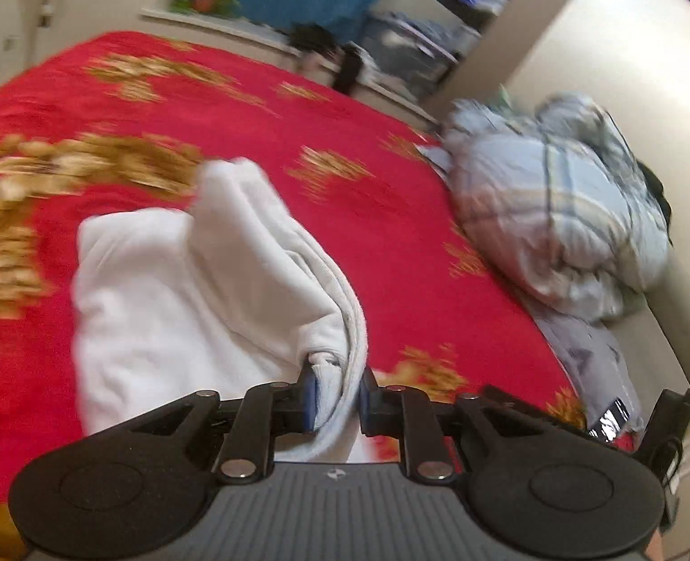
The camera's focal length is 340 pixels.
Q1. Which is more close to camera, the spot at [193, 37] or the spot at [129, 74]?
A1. The spot at [129, 74]

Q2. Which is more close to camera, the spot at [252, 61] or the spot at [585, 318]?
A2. The spot at [585, 318]

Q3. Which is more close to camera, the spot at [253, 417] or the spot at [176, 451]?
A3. The spot at [176, 451]

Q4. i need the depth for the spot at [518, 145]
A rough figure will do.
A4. 826 mm

